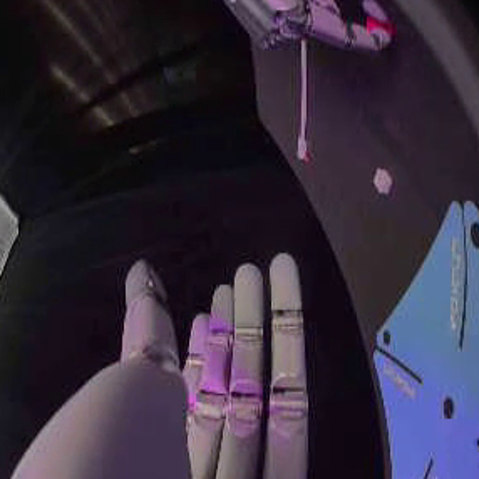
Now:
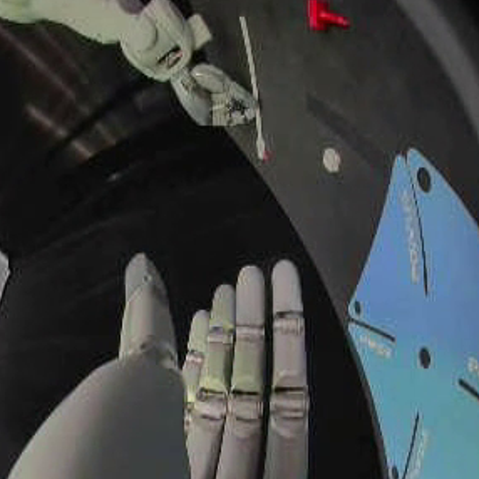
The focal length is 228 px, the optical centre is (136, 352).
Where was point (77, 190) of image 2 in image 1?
[97, 157]
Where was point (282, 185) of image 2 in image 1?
[319, 191]
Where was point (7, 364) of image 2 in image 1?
[9, 325]
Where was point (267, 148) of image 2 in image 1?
[308, 150]
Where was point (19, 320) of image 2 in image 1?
[25, 282]
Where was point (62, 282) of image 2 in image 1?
[73, 249]
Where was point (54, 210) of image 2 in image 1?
[71, 174]
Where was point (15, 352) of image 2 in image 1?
[19, 314]
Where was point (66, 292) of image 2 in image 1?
[76, 259]
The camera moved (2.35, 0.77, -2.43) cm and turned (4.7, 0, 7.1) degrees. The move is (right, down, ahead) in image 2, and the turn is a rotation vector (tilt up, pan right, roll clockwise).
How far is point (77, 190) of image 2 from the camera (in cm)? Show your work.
Match in image 1: (97, 157)
Lens distortion: too large to triangulate
Estimated depth ≈ 127.8 cm
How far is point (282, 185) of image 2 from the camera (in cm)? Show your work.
Match in image 1: (319, 191)
Lens distortion: too large to triangulate
Estimated depth ≈ 32.6 cm
